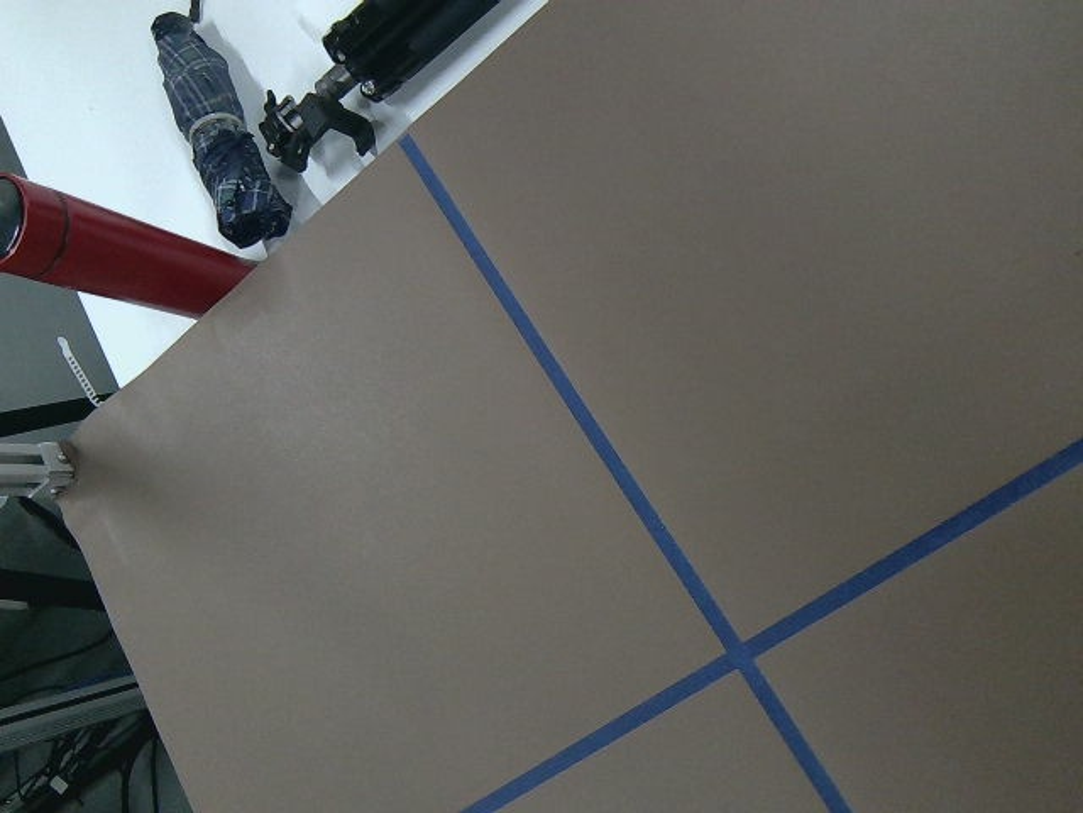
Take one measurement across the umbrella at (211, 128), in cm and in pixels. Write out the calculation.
Actual size: about 5.2 cm
Endpoints: (188, 138), (242, 116)
Apparent size = sqrt((242 - 188)^2 + (138 - 116)^2) = 58 px
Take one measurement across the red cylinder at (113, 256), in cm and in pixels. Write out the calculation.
Actual size: about 6.0 cm
Endpoints: (100, 293), (128, 216)
Apparent size = sqrt((128 - 100)^2 + (293 - 216)^2) = 82 px
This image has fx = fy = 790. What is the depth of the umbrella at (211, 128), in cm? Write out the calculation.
Depth = focal length * actual size / apparent size = 790 * 5.2 / 58 = 70.8 cm
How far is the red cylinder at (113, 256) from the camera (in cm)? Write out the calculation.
Depth = focal length * actual size / apparent size = 790 * 6.0 / 82 = 57.8 cm
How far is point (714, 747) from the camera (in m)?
0.442
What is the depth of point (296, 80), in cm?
71.3
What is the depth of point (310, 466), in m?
0.556
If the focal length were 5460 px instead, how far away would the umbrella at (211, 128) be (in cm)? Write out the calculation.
Depth = focal length * actual size / apparent size = 5460 * 5.2 / 58 = 489.5 cm
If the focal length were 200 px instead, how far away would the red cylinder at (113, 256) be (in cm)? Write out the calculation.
Depth = focal length * actual size / apparent size = 200 * 6.0 / 82 = 14.6 cm
